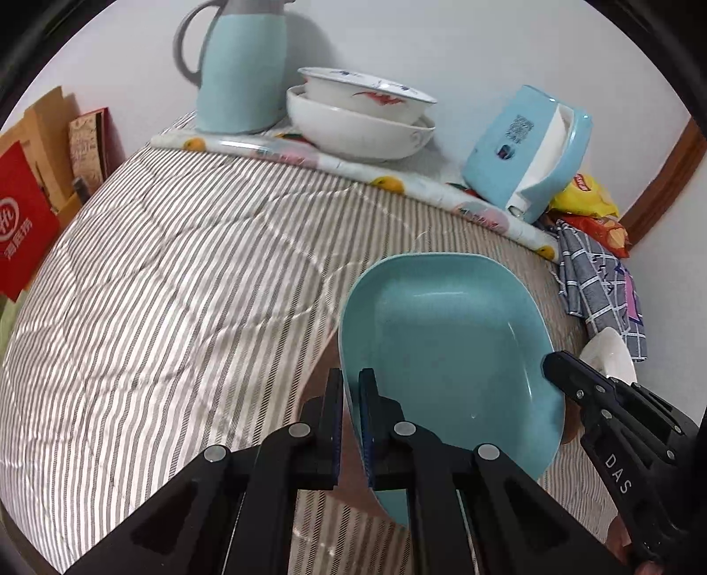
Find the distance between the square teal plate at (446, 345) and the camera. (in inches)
6.0 in.
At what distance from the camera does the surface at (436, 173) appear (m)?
0.354 m.
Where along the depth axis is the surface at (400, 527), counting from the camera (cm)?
13.2 cm.
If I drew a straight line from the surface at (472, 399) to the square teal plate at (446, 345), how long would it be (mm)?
36 mm.
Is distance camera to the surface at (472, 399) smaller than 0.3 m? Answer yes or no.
Yes.
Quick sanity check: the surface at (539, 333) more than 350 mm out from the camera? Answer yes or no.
No.
